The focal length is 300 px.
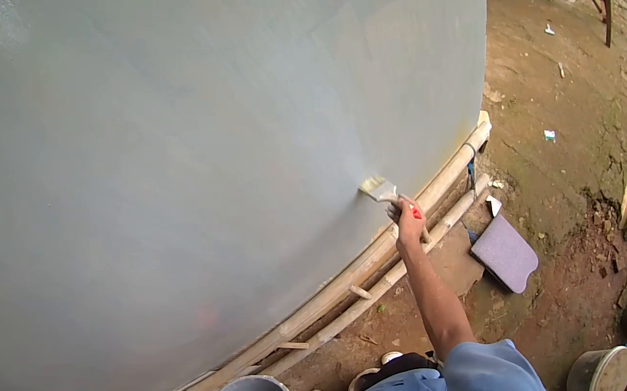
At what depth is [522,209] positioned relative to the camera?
147.0 centimetres

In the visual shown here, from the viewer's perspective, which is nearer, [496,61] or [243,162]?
[243,162]

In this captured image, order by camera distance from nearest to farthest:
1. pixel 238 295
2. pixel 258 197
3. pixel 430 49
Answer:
pixel 258 197 < pixel 430 49 < pixel 238 295

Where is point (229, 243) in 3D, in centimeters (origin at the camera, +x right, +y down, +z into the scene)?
(-17.8, 10.5, 61.4)

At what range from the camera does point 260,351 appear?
111.1cm

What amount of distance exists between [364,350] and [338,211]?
1.002m

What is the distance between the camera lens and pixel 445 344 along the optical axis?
16.64 inches

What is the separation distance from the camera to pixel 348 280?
1.131 m

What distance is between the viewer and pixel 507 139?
1.655 metres

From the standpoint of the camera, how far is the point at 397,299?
4.874 ft

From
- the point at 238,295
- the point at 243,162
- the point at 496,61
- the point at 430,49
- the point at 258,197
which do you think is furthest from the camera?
the point at 496,61

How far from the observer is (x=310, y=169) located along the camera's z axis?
62.4 centimetres

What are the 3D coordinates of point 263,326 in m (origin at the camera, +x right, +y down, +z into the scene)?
(-0.188, 0.546, 1.134)

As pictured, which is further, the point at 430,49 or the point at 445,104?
the point at 445,104

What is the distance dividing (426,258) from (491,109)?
5.659ft

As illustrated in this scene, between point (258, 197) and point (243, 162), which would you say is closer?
point (243, 162)

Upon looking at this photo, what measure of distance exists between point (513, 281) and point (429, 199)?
692 millimetres

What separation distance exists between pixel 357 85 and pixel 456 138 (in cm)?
79.3

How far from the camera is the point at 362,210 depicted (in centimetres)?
92.6

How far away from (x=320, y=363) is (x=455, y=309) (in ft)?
3.981

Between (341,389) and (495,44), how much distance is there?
2709mm

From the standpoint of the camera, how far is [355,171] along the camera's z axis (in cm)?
74.8

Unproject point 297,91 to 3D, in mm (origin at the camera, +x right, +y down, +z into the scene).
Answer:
(-22, -168, 464)
